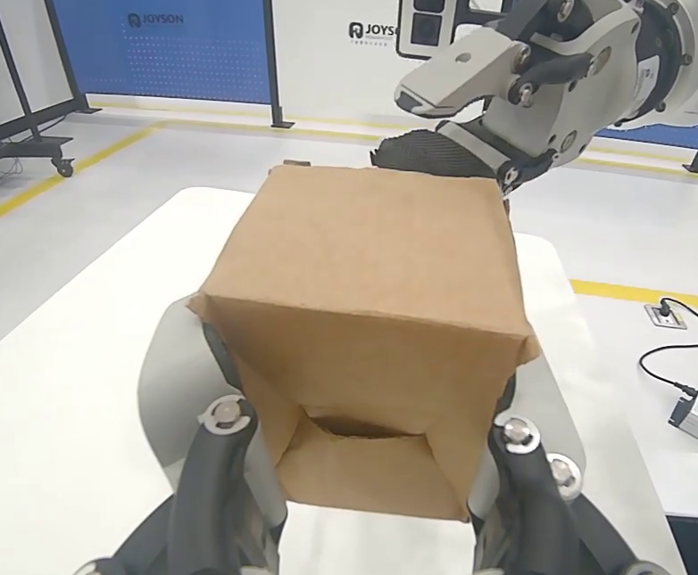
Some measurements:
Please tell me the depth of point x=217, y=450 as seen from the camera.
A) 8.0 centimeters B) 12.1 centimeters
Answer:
A
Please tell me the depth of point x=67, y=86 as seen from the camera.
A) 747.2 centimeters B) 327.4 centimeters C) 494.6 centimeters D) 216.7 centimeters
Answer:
B
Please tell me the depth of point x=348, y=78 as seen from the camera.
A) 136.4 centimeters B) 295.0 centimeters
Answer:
B
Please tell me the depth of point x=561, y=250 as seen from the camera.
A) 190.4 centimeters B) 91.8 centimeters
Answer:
A
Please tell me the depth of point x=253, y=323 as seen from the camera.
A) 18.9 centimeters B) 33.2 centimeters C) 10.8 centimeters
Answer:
C
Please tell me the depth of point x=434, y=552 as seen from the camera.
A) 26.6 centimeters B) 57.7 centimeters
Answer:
A
